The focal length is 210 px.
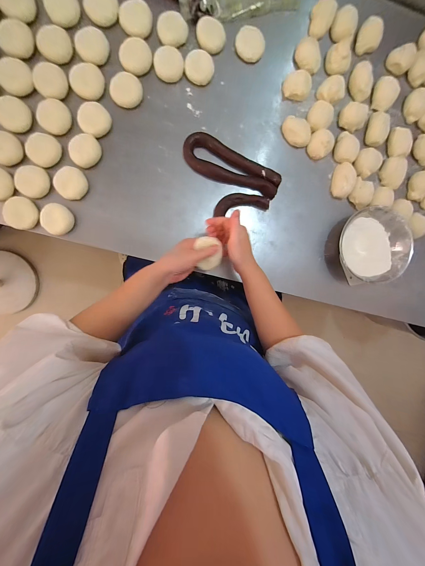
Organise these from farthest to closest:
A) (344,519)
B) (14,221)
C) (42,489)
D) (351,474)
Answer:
(14,221)
(351,474)
(344,519)
(42,489)

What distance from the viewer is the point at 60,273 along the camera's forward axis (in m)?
1.226

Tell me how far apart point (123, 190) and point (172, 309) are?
0.321 metres

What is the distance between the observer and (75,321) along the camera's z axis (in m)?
0.339

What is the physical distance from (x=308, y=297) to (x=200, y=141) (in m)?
0.473

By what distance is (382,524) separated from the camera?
164mm

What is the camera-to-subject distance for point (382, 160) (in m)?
0.558

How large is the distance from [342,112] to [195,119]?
0.367 m

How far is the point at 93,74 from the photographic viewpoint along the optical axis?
482 mm

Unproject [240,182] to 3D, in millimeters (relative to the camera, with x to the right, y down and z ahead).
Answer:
(70, -251, 534)

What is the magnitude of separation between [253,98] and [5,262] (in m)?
1.446

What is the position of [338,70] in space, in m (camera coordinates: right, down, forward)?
(0.310, -0.523, 0.528)

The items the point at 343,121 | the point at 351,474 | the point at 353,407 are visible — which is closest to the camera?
the point at 351,474

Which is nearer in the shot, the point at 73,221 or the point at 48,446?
the point at 48,446

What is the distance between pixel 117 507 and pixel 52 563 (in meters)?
0.034

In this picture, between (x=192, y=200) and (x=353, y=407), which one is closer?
(x=353, y=407)

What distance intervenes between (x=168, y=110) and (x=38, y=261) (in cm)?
115.4

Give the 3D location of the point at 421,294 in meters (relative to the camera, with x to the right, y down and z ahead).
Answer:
(0.617, 0.033, 0.634)

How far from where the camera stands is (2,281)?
1196 mm

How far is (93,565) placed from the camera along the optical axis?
11.7cm

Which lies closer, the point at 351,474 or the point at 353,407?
the point at 351,474

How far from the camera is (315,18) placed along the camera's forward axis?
52.0cm

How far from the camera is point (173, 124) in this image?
20.00 inches
